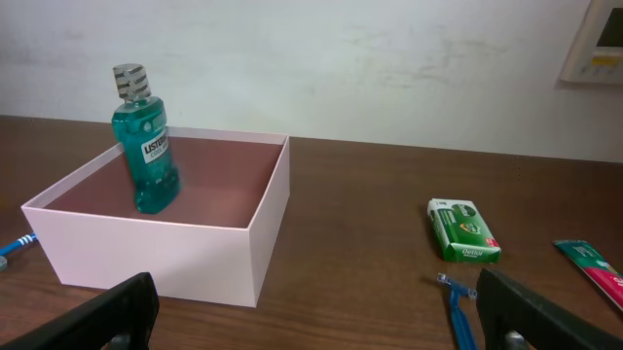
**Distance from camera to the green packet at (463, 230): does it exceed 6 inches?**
yep

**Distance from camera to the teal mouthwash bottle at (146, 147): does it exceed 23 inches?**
nope

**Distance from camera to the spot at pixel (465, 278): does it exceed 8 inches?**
yep

